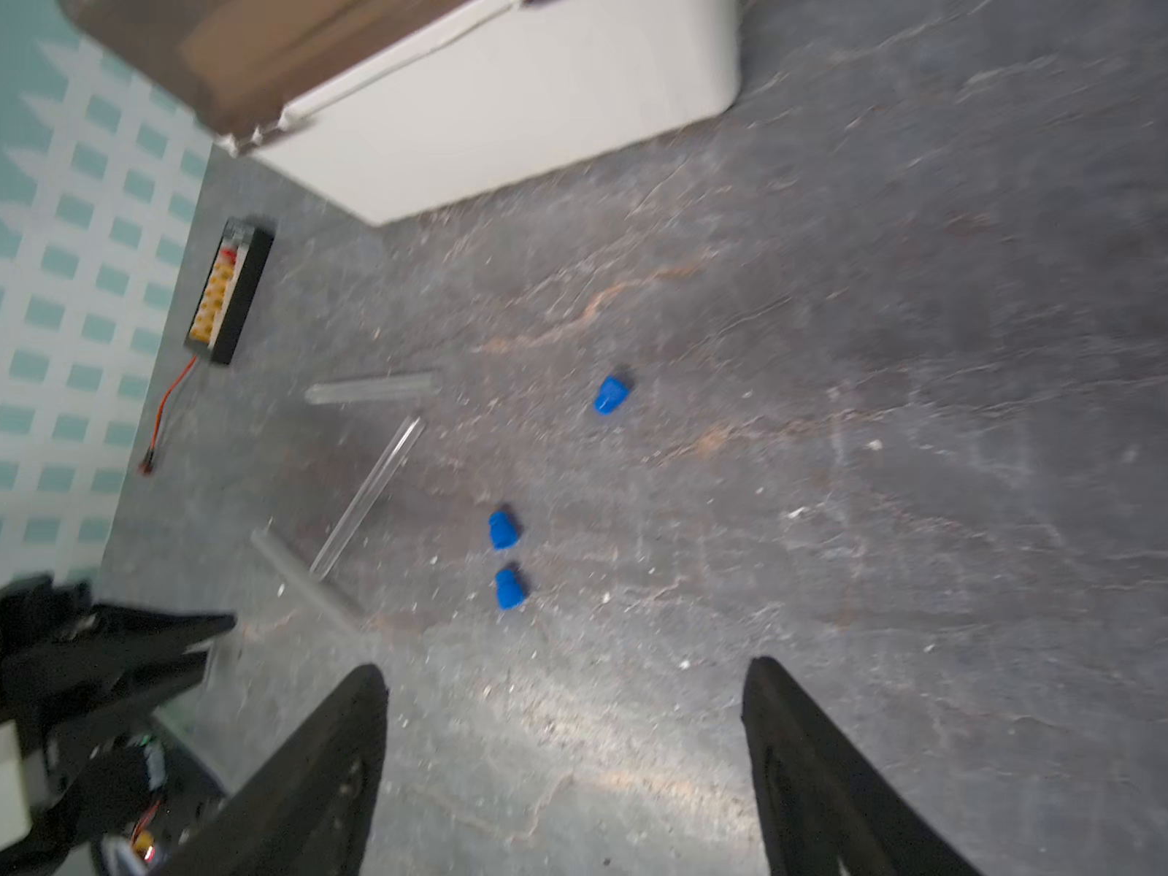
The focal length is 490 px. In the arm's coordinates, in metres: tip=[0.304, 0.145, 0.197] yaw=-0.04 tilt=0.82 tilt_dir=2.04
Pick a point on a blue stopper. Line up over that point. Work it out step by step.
Blue stopper: at (615, 390)
Where the gripper would land: (727, 605)
Offset right in the picture ≈ -0.056 m
Offset up in the picture ≈ 0.114 m
Picture right, in the arm's axes = (cos(yaw), sin(yaw)) = (cos(-0.04), sin(-0.04)) = (0.999, -0.040)
Picture up, in the arm's axes = (-sin(yaw), cos(yaw)) = (0.040, 0.999)
Move = offset right · picture right + offset up · picture up = -0.056 · (0.999, -0.040) + 0.114 · (0.040, 0.999) = (-0.051, 0.116) m
Goal = tip + move = (0.304, 0.145) + (-0.051, 0.116) = (0.253, 0.261) m
Length of the move = √((-0.051)² + 0.116²) = 0.127 m
Lined up already (within 0.02 m)? 0.127 ≥ 0.02, so no
